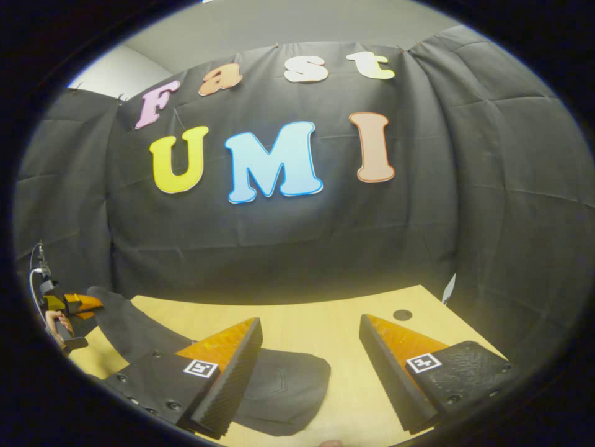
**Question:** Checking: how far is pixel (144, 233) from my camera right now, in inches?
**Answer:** Depth: 27.2 inches.

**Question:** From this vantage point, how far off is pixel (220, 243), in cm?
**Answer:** Roughly 67.9 centimetres.

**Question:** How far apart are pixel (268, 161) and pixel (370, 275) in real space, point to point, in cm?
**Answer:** Roughly 59.4 centimetres.

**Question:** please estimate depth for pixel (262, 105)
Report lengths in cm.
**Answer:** It's 63.8 centimetres away.

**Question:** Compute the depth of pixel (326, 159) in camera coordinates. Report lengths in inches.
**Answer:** Estimated at 25.2 inches.

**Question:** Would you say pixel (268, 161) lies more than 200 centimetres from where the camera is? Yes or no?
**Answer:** No

